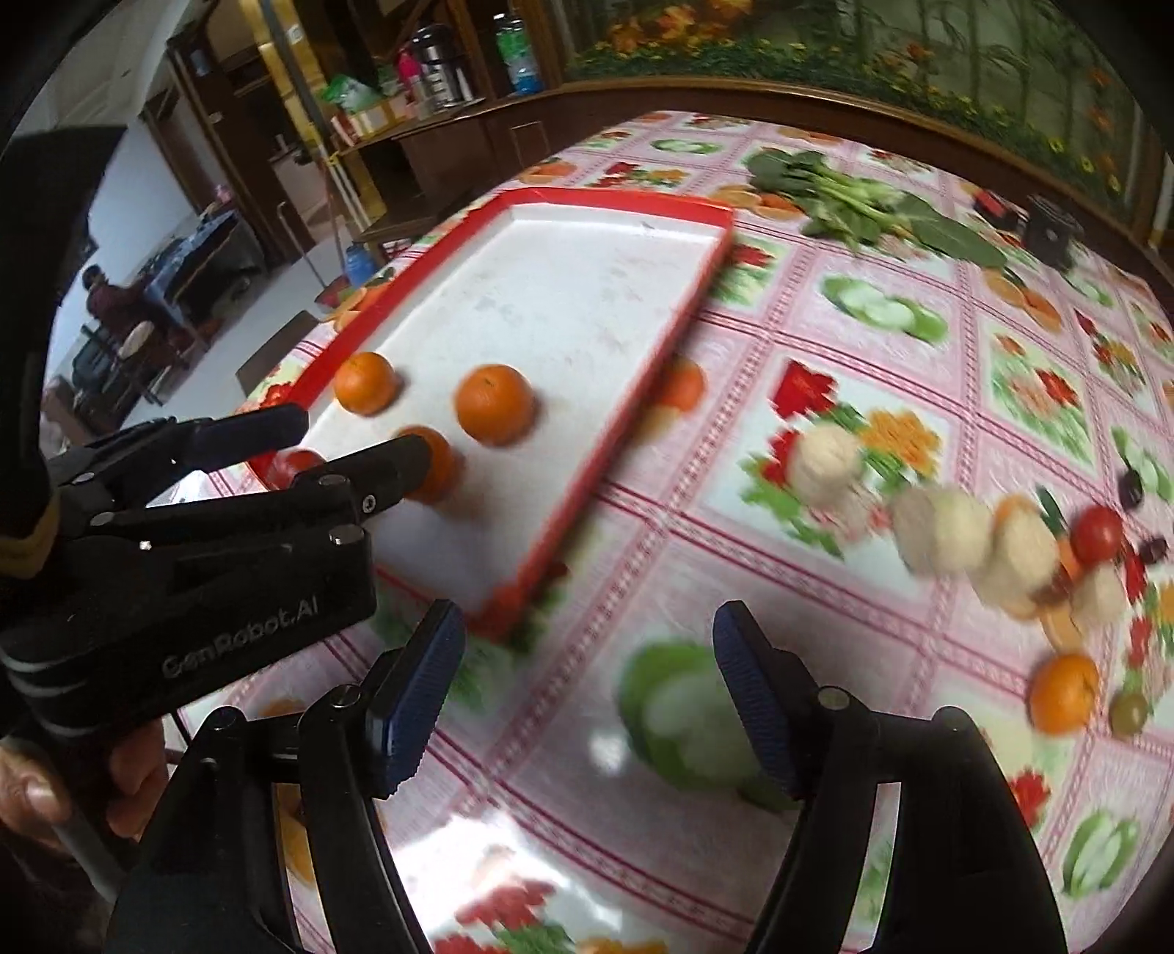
<question>The tomato @ [291, 461] or the tray, farther from camera?</question>
<answer>tray</answer>
<question>Measure the width of the orange @ [495, 405] from the image. In cm, please. Leave out the unit.</question>
<answer>3.7</answer>
<question>Camera-to-orange @ [495, 405] range in cm? Leave out the unit.</question>
<answer>18.8</answer>
